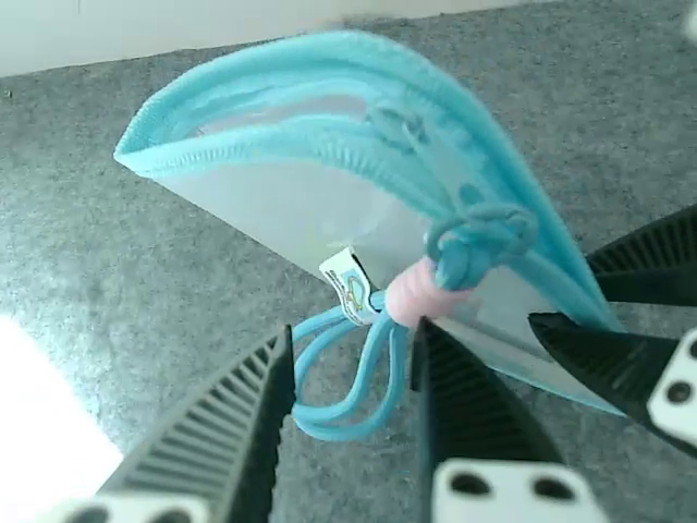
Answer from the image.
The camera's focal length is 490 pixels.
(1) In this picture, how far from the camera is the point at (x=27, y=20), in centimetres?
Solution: 39.5 centimetres
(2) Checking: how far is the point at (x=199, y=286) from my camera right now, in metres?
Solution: 0.308 metres
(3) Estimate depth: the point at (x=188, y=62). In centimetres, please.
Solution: 38.2 centimetres
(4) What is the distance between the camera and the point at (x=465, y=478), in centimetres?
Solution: 7.5 centimetres
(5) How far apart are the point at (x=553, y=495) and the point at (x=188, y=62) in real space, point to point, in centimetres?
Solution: 39.4 centimetres
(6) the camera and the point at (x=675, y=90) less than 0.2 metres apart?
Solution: No
